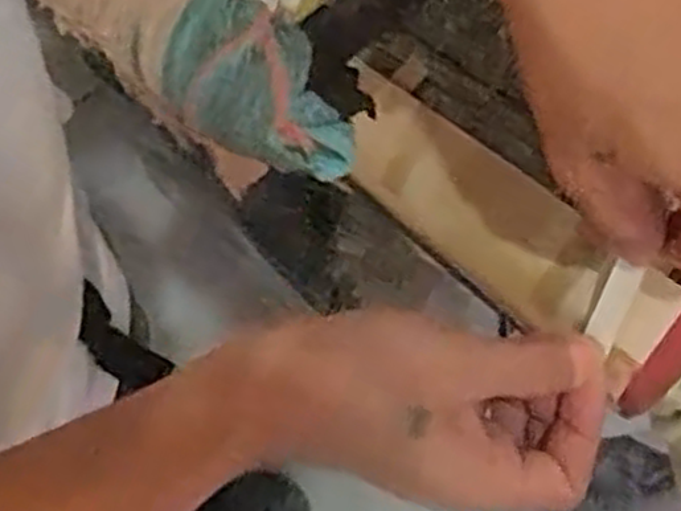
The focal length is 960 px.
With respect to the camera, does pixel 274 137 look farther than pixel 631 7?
Yes

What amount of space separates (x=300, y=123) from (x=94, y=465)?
0.135 m

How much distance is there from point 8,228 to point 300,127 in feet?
0.488

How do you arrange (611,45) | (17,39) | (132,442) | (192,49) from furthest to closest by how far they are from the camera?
(17,39)
(132,442)
(192,49)
(611,45)

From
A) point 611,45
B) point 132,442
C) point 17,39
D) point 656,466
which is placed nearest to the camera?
point 611,45

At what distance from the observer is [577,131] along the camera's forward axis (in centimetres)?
25.6

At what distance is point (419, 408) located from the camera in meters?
0.323

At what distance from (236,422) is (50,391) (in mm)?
151

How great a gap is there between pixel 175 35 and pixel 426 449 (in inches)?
6.20

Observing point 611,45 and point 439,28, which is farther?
point 439,28

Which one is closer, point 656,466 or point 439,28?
point 439,28

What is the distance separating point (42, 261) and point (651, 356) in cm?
24.8

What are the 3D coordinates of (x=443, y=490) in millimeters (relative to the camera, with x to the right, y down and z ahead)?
(36, 81, 331)

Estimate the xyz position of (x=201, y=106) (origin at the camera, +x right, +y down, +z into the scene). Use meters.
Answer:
(-0.041, -0.044, 0.286)

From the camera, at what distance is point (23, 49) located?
387 mm

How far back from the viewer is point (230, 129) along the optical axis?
0.288m

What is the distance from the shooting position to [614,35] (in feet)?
0.783

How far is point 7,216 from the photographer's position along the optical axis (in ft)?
1.250

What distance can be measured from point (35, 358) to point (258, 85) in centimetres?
19.3

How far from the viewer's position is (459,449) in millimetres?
328

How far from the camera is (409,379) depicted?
0.322 m

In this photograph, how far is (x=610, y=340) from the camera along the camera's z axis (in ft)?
1.144

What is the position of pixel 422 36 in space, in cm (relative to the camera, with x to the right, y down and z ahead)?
(3.6, -9.6, 41.7)
